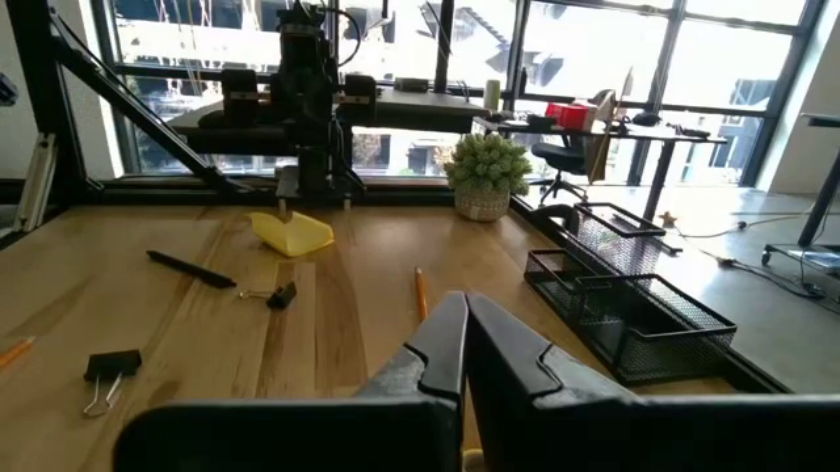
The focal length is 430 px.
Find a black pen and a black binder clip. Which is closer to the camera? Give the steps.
Black pen: pixel (214, 279), depth: about 46.8 cm
Black binder clip: pixel (112, 366), depth: about 32.5 cm
Depths: 32.5 < 46.8
Closer to the camera: black binder clip
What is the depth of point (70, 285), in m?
0.440
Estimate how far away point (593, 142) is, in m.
2.917
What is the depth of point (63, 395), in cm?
30.8
